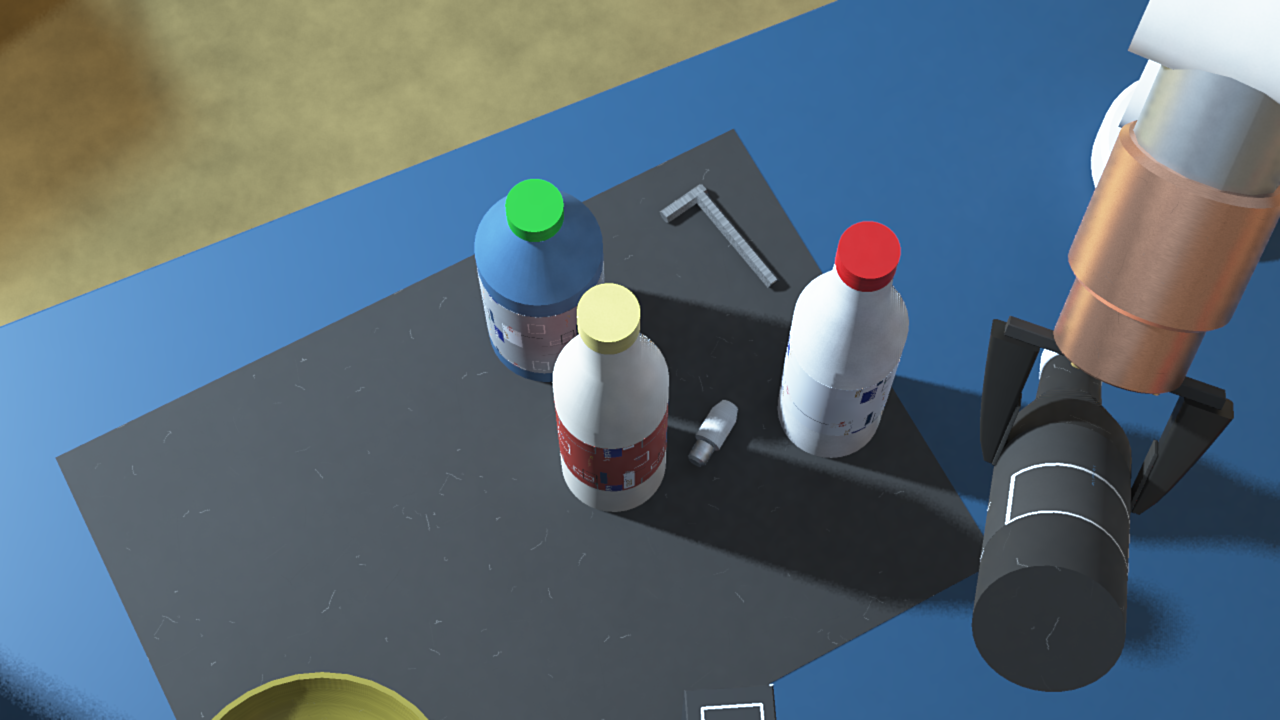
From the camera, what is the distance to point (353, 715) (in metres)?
1.164

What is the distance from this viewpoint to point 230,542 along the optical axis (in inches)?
47.83

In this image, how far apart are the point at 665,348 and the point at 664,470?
7.7cm

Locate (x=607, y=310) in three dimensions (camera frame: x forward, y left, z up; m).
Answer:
(1.016, 0.015, 0.023)

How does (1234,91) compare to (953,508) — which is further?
(953,508)

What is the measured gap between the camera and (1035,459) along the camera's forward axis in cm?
90.9

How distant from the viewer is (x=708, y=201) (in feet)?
4.204

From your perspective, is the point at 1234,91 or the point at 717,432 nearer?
the point at 1234,91

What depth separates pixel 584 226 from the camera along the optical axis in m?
1.138

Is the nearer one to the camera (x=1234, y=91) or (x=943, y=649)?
(x=1234, y=91)

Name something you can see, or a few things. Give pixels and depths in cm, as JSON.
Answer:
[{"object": "bottle", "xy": [1057, 539], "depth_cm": 84.9}, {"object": "plug", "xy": [713, 432], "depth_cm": 122.2}]

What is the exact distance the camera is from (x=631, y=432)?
1.095 metres

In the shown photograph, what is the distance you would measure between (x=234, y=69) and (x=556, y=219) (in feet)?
3.943

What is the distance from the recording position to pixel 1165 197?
84.0cm

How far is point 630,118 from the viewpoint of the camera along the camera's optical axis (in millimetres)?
1310

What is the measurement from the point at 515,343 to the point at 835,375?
0.195m

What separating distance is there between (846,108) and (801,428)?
224mm

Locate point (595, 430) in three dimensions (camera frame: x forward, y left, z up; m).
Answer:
(1.091, 0.023, -0.036)
